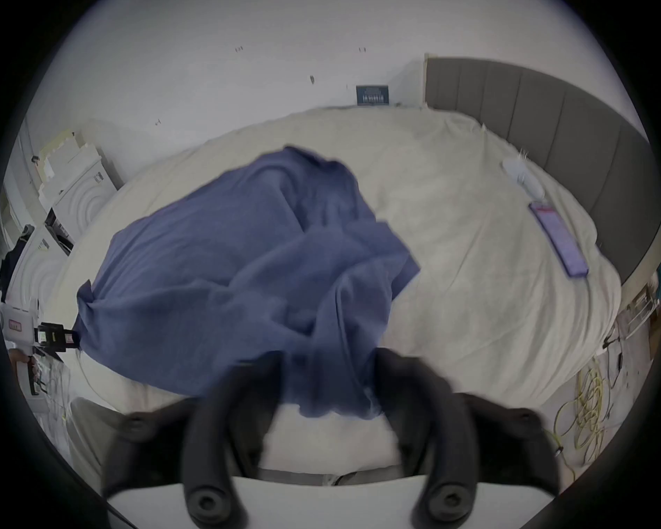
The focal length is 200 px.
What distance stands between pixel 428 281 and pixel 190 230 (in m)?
0.38

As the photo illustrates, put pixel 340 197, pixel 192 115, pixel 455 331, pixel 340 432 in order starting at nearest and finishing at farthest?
pixel 340 432, pixel 455 331, pixel 340 197, pixel 192 115

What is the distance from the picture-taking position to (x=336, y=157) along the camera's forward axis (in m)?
0.35

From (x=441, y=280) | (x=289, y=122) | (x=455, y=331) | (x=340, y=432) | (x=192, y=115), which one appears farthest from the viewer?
(x=192, y=115)

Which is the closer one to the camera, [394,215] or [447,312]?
[447,312]

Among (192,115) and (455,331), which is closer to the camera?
(455,331)

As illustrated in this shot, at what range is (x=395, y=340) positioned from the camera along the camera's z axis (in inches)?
6.29

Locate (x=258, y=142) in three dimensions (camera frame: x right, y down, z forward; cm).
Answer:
(-21.3, -36.3, 49.5)

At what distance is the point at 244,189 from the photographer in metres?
0.33

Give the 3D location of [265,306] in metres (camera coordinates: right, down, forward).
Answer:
(-0.067, 0.044, 0.195)

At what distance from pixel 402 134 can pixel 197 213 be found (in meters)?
0.50

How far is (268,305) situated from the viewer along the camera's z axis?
7.67 inches

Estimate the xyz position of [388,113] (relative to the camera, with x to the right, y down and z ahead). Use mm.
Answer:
(211, -552, 567)

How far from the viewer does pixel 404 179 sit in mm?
289

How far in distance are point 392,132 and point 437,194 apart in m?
0.27

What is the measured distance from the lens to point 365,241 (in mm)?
229

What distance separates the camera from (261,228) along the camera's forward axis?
27.5cm

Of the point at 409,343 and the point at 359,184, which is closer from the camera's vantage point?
the point at 409,343

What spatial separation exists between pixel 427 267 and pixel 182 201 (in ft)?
1.65

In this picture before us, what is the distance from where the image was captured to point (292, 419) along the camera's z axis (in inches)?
5.23

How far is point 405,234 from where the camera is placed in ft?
0.74

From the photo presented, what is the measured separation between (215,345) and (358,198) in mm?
275

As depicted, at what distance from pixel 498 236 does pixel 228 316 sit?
35.8 centimetres
